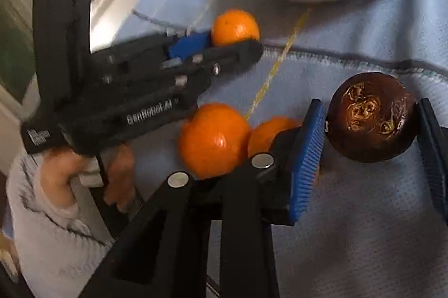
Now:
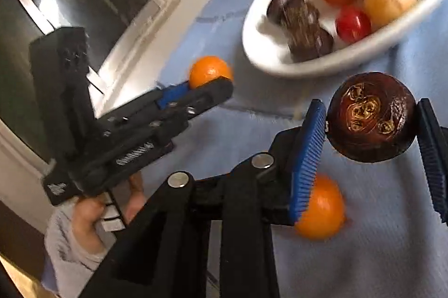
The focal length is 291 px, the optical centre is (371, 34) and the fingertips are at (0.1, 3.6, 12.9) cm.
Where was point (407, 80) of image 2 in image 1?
[428, 17]
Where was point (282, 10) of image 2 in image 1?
out of view
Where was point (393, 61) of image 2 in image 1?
out of view
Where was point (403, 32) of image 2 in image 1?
out of view
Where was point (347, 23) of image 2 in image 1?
out of view
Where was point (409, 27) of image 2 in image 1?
out of view
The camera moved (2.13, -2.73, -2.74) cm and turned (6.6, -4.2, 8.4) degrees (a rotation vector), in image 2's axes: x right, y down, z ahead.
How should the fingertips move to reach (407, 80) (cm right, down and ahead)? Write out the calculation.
Match in image 1: (428, 17)
Lens distortion: small
Without the rotation = (428, 17) rotated by (-6.6, 4.2, -8.4) degrees = (450, 41)
Disparity in x = 450 − 407 = 43 px
Pixels from centre = 450 − 371 = 79 px
Depth = (focal length × move right − pixels from centre × move ahead) / disparity = (291 × 2.13 − 79 × (-2.74)) / 43 = (619.83 − (-216.46)) / 43 = 836.29 / 43 = 19.4 cm
Right of the camera ≈ 2.5 cm
Down from the camera ≈ 3.2 cm
Offset = (right, down, depth) − fingertips = (2.5, 3.2, 19.4) − (0.1, 3.6, 12.9) = (2.4, -0.4, 6.5) cm
Would the fingertips close on that exact spot? no
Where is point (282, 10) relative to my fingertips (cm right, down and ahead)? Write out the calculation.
Match in image 1: out of view, so can't triangulate
Depth ≈ 28.6 cm
Right of the camera ≈ -9.1 cm
Down from the camera ≈ -2.4 cm
Offset = (right, down, depth) − fingertips = (-9.1, -2.4, 28.6) − (0.1, 3.6, 12.9) = (-9.2, -6.0, 15.7) cm
Would the fingertips close on that exact spot? no
